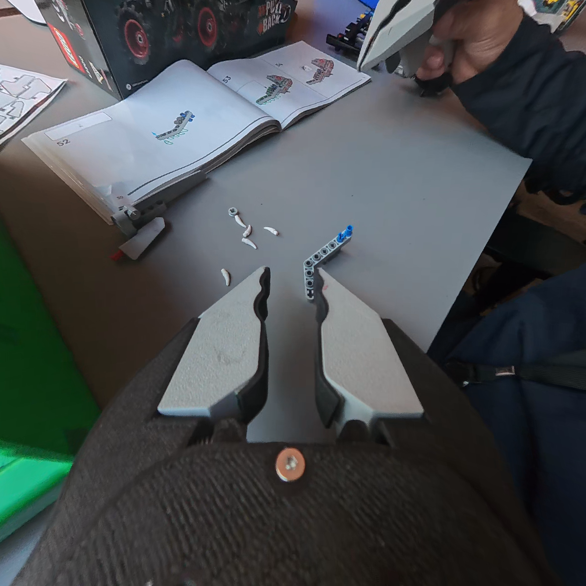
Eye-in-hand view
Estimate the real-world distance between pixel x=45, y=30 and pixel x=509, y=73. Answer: 53.2 cm
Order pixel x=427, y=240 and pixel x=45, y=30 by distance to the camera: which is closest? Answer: pixel x=427, y=240
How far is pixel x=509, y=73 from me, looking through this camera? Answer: 27.1 cm
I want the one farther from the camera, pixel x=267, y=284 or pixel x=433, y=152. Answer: pixel x=433, y=152
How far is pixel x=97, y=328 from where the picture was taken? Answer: 15.4 cm
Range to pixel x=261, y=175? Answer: 23.4 cm
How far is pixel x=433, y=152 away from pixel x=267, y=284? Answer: 29.4 cm
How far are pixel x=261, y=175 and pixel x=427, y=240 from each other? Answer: 16.8 cm
